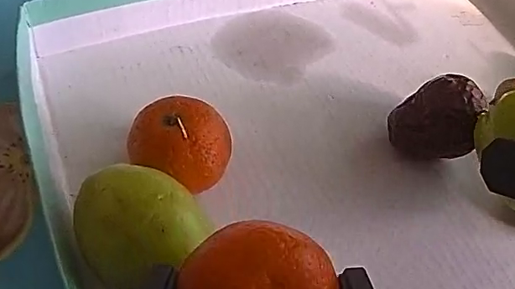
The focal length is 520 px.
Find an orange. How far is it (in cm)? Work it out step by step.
Pixel: (180, 137)
Edge pixels: (136, 117), (228, 161)
Size in the image = √((228 - 136)² + (161 - 117)²) = 102 px
True size ≈ 3.6 cm
Distance from the camera = focal length × true size / size in the image = 520 × 3.6 / 102 = 18.4 cm
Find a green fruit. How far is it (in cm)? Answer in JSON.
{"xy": [133, 217], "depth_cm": 14.1}
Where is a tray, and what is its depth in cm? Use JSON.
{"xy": [301, 47], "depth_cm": 24.8}
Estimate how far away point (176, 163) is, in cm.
16.9
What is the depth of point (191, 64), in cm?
23.1
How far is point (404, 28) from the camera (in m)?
0.27
